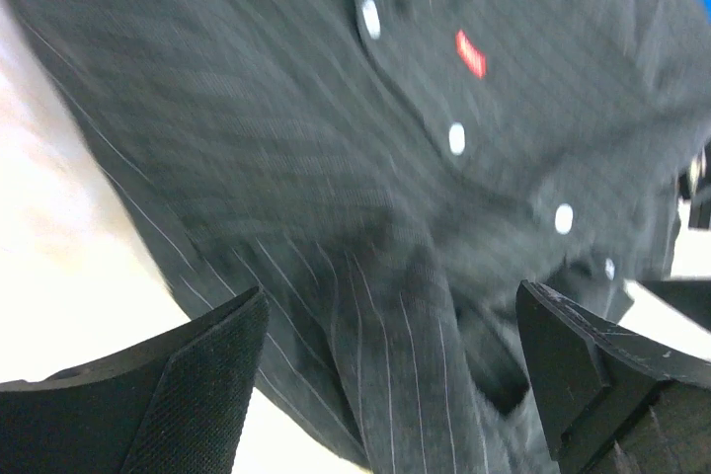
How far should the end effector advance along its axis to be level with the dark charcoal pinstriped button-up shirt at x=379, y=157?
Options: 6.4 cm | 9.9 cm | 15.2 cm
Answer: 9.9 cm
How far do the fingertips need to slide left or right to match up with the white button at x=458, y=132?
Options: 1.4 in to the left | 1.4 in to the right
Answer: 1.4 in to the right
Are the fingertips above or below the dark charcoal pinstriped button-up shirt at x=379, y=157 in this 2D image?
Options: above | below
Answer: below
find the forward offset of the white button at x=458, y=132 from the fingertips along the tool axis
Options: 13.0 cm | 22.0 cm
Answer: 13.0 cm
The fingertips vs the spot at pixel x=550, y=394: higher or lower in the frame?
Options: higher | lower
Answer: higher
